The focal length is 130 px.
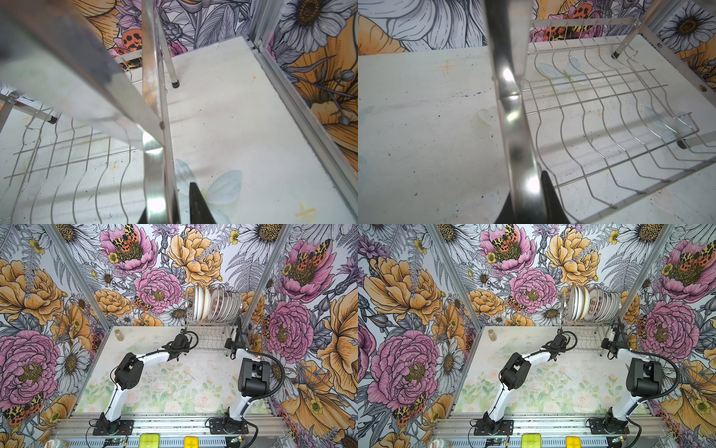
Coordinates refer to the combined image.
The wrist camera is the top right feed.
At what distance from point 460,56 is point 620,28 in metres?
0.49

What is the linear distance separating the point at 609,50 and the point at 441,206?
474 millimetres

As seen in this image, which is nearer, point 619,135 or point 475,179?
point 475,179

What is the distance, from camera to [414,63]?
9.49 inches

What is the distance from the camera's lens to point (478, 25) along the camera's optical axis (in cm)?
26.5

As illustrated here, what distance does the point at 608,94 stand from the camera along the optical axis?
26.6cm

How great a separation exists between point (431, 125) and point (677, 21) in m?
0.68

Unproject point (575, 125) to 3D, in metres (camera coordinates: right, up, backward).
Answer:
(0.074, -0.027, -0.221)

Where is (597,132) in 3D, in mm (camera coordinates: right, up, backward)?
(112, -39, -219)

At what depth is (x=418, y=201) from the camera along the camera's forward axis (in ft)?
0.49

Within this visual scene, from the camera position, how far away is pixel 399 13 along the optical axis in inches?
8.42

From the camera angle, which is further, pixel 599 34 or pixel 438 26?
pixel 599 34

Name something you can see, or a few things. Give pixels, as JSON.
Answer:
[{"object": "flat steel end hoop", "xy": [512, 116]}]

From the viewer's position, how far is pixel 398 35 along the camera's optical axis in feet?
0.78

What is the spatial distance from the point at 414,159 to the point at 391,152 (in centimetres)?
3.4

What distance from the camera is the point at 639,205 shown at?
0.18 meters

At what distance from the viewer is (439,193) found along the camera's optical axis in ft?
0.51

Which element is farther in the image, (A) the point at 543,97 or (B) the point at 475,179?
(A) the point at 543,97
